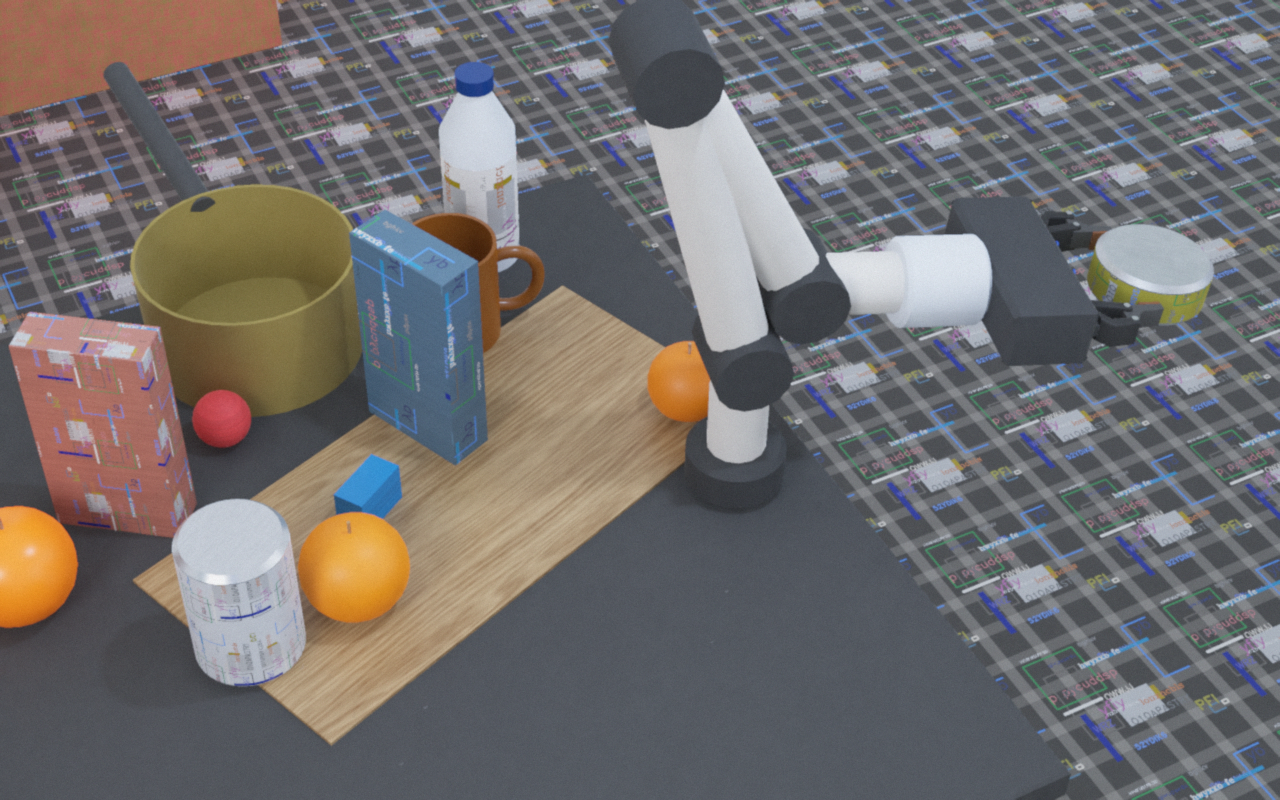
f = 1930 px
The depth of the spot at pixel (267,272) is 1.6 meters.
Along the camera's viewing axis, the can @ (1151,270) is 1.4 meters out.
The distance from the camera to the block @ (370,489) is 1.4 meters.
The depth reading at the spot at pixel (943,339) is 2.9 meters.
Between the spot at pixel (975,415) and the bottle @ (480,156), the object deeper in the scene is the spot at pixel (975,415).
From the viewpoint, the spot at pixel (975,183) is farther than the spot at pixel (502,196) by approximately 1.6 meters.
